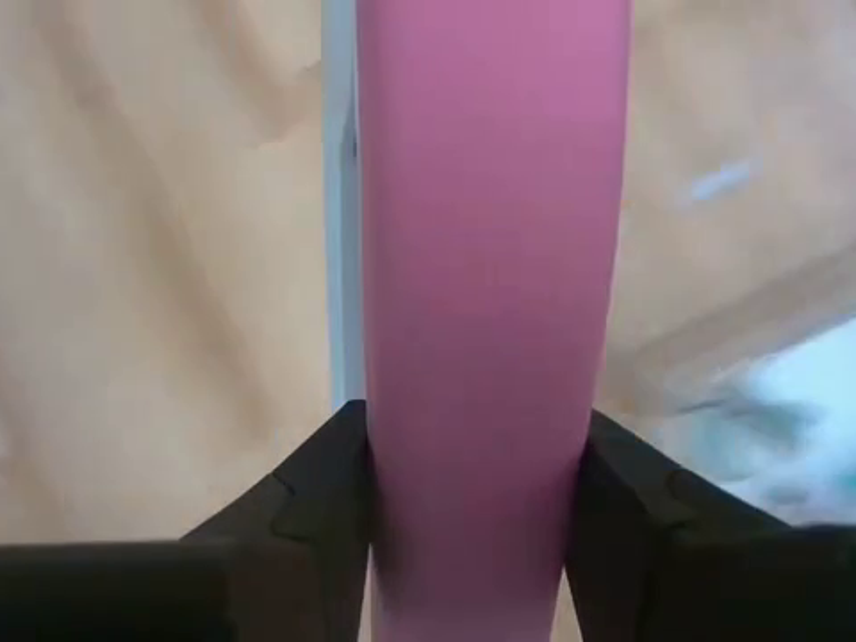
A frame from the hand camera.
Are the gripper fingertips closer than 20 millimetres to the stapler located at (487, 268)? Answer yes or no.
no
